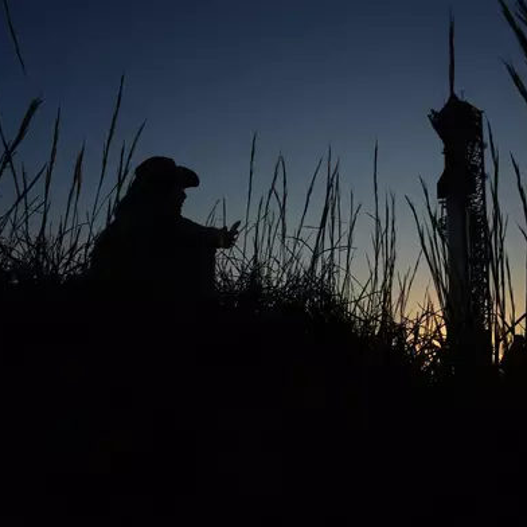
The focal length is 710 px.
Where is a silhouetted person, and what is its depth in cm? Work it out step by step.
Location: (159, 239)
Edge pixels: (159, 157), (159, 299)
Size in the image = 299 − 157 = 142 px
Actual size ≈ 57.5 cm
Depth = focal length × actual size / size in the image = 710 × 57.5 / 142 = 287.5 cm
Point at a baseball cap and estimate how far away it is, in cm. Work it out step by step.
Location: (163, 175)
Edge pixels: (135, 174), (199, 178)
Size in the image = √((199 − 135)² + (178 − 174)²) = 64 px
Actual size ≈ 28.2 cm
Depth = focal length × actual size / size in the image = 710 × 28.2 / 64 = 312.8 cm
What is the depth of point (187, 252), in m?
2.898
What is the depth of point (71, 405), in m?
1.704
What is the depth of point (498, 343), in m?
2.325
